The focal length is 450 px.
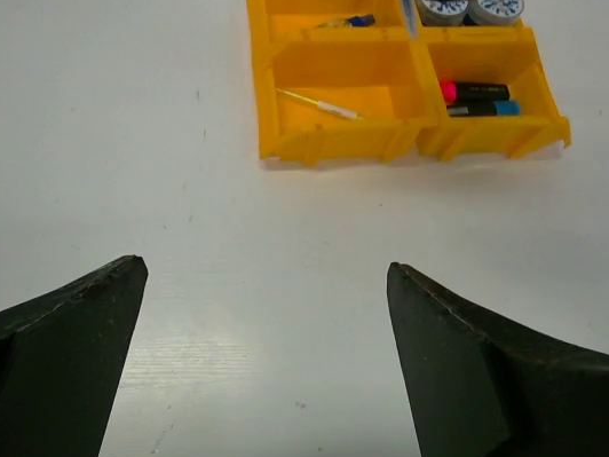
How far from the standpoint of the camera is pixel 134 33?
0.541 m

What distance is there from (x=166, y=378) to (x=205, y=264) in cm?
11.3

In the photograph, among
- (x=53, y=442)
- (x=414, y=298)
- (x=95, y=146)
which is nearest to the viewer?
(x=53, y=442)

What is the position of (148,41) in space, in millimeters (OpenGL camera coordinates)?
(-193, 231, -539)

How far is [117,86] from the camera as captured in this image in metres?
0.510

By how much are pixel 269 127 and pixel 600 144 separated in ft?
1.358

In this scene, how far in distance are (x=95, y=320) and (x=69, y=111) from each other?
0.461 m

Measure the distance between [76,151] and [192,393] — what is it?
28.4 cm

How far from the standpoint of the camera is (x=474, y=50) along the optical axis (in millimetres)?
514

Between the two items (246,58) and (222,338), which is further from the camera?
(246,58)

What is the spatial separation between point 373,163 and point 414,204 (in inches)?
2.58

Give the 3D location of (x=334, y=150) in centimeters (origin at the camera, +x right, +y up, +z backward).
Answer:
(3.3, 8.5, -49.0)

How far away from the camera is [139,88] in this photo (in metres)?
0.513

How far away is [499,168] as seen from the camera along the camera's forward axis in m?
0.535

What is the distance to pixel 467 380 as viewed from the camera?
8.9 cm

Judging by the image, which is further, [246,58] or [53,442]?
[246,58]

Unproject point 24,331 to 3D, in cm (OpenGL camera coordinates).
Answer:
(-5.3, -2.0, -8.2)

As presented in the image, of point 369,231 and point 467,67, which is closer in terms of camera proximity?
point 369,231

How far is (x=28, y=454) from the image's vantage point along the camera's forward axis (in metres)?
0.082

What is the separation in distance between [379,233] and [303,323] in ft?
0.417

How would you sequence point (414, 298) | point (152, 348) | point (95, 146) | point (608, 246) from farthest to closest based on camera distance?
point (608, 246), point (95, 146), point (152, 348), point (414, 298)

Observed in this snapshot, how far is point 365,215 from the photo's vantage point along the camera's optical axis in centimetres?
49.0

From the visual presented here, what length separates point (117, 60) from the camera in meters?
0.524
